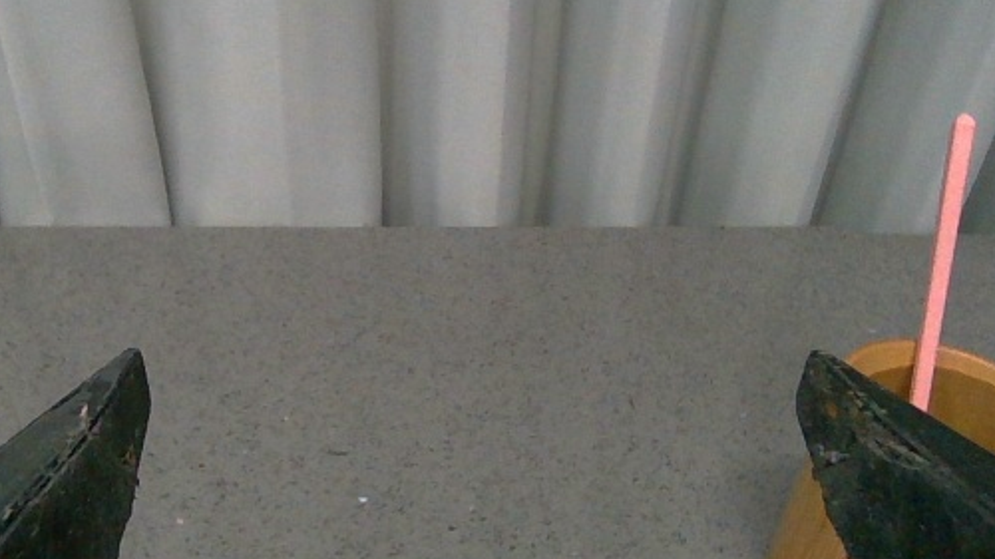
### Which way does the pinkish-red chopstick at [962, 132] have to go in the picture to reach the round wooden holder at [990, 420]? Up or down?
Down.

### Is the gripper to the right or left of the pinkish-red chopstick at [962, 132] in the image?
Left.

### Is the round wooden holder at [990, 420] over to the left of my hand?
No.

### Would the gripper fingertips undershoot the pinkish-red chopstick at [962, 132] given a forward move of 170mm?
Yes.

